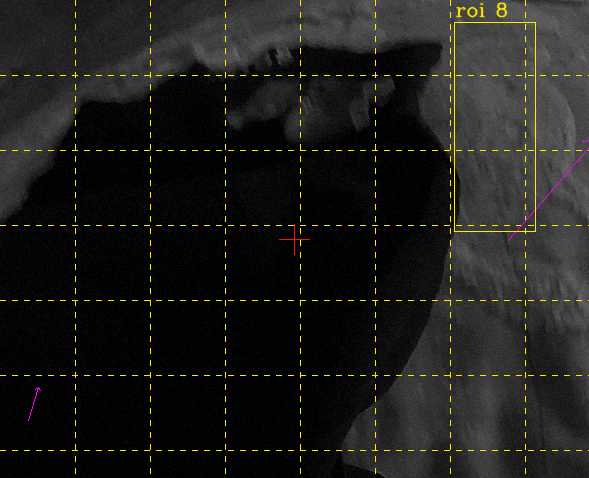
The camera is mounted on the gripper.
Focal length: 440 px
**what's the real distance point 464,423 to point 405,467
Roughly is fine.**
Point 464,423 and point 405,467 are 1 inch apart.

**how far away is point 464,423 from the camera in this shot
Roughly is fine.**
Point 464,423 is at a depth of 6 inches.

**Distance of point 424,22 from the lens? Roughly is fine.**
The depth of point 424,22 is 19 inches.

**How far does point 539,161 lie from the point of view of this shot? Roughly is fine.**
The image puts point 539,161 at a depth of 9 inches.

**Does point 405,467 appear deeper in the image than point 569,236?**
no

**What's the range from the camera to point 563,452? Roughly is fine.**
From the viewpoint of this photo, point 563,452 is 5 inches away.

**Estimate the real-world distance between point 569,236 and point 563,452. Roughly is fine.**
Straight-line distance, point 569,236 to point 563,452: 4 inches.

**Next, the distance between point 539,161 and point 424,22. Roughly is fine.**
The real-world distance between point 539,161 and point 424,22 is approximately 14 inches.

